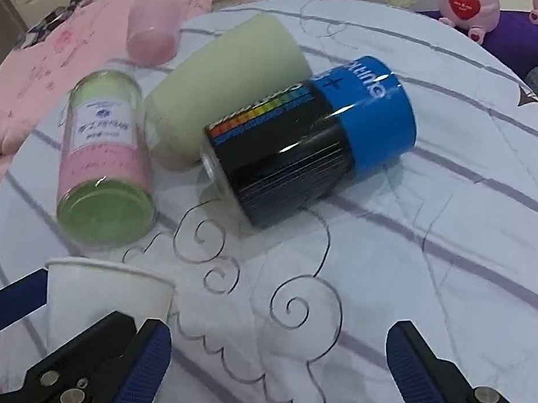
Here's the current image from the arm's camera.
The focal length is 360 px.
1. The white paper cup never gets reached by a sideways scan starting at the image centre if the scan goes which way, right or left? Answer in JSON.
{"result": "right"}
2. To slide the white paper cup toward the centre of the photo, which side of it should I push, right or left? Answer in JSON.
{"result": "left"}
